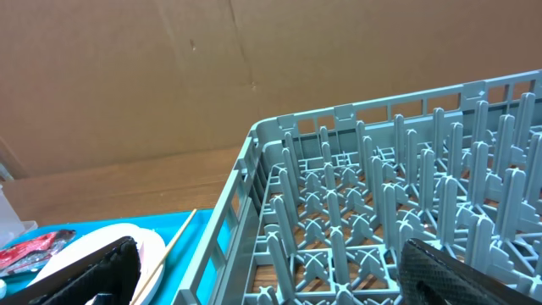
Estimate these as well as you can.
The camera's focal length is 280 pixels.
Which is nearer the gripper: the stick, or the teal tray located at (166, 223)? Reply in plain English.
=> The stick is the nearer one.
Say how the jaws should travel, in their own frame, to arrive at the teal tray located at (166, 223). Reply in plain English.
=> Shift 6.4 inches left, 8.3 inches down and 10.7 inches forward.
